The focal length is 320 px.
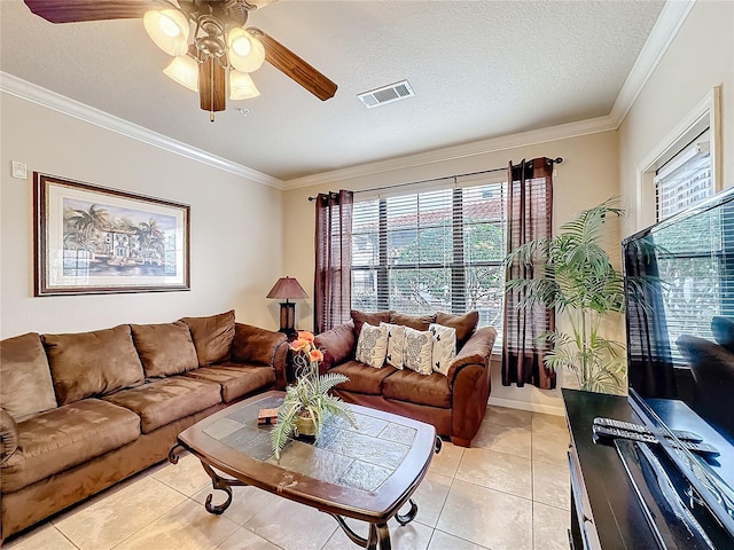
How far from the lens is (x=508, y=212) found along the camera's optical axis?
3.09 m

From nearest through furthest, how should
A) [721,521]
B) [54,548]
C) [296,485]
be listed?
[721,521], [296,485], [54,548]

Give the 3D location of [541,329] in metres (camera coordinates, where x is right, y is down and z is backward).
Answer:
(1.62, 0.50, -2.94)

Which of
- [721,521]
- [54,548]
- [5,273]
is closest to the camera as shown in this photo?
[721,521]

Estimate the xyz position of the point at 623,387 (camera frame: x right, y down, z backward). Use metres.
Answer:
(2.00, 0.88, -2.48)

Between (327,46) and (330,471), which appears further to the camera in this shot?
(327,46)

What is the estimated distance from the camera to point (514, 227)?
121 inches

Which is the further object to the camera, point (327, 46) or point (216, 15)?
point (327, 46)

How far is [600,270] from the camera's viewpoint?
7.88 feet

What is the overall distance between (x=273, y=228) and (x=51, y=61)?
2634mm

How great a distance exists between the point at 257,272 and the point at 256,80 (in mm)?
2489

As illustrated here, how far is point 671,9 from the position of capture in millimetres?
1606

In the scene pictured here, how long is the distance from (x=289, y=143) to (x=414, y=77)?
155cm

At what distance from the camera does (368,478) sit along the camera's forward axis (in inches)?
52.2

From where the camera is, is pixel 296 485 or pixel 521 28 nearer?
pixel 296 485

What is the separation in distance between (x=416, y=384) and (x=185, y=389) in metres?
1.80

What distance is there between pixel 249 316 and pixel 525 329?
3.21 metres

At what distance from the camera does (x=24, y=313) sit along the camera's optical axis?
2293 millimetres

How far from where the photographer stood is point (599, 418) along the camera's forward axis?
124 centimetres

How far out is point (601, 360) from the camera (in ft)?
8.72

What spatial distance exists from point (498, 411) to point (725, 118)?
2679 millimetres

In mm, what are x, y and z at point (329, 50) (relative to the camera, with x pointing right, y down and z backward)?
(-229, -1376, -1952)

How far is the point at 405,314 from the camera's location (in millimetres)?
3477
